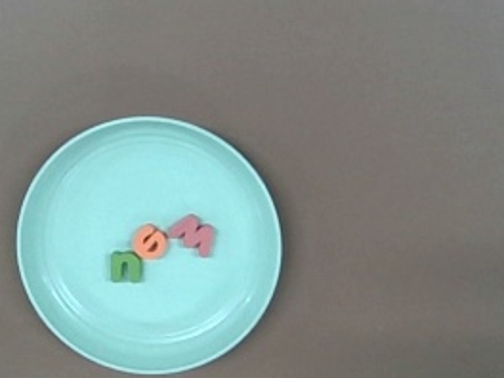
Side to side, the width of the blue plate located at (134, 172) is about 0.198 m.
